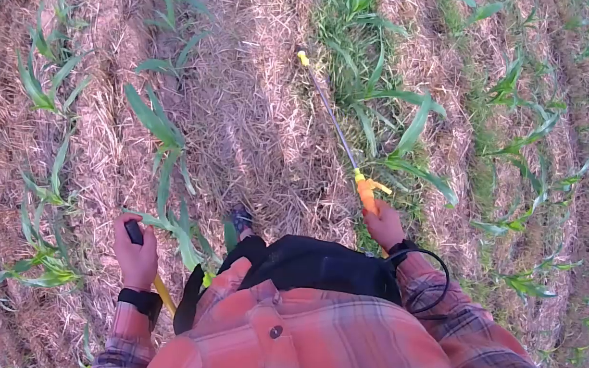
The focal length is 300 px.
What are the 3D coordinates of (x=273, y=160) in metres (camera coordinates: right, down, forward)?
(-0.082, -0.095, 1.171)

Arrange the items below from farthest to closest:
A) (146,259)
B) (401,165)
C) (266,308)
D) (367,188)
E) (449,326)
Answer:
(401,165), (367,188), (146,259), (449,326), (266,308)

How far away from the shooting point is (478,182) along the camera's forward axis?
1.35 m

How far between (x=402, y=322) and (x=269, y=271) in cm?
20.1

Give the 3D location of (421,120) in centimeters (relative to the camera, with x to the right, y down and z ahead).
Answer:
(40.2, -19.5, 85.4)

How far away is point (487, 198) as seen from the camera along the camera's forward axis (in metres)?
1.32

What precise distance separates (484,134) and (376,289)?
55.18 inches

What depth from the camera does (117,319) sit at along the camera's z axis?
0.34 meters

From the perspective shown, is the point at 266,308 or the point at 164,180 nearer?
the point at 266,308

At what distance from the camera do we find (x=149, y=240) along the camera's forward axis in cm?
40.5

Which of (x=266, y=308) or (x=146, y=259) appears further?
(x=146, y=259)

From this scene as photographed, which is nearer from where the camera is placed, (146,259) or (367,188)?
(146,259)

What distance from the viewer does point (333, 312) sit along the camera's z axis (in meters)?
0.24

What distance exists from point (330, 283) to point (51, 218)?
53.07 inches

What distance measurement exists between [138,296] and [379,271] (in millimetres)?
344

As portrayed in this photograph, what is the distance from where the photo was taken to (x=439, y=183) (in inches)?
35.25

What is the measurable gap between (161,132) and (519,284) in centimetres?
171.6

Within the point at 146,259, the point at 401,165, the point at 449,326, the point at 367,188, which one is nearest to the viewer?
the point at 449,326

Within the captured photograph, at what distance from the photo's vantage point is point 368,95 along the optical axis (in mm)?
1036

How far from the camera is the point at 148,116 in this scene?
0.77m

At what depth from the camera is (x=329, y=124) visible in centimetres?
115.7

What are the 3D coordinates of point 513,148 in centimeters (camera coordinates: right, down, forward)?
(103.1, -14.6, 109.8)

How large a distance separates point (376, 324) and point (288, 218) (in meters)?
0.95
